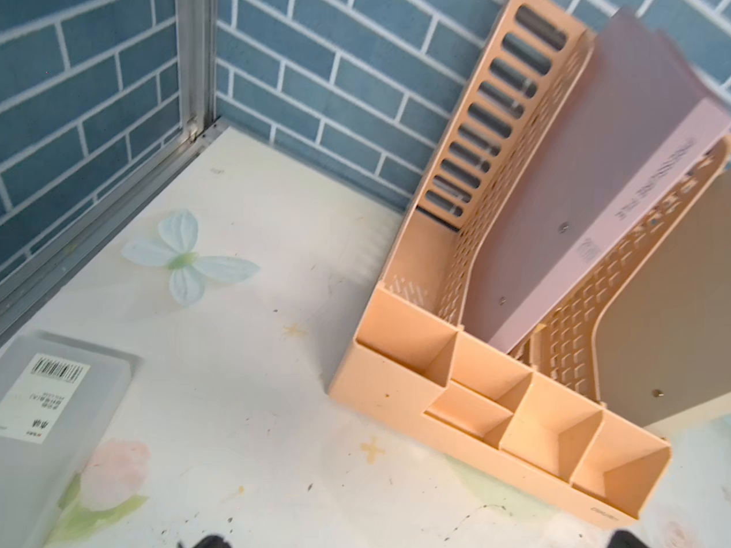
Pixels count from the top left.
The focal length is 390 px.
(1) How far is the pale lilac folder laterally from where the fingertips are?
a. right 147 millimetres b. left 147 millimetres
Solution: a
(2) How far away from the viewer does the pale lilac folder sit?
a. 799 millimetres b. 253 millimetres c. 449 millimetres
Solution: b
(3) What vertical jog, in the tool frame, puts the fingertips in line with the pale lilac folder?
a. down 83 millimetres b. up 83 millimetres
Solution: b
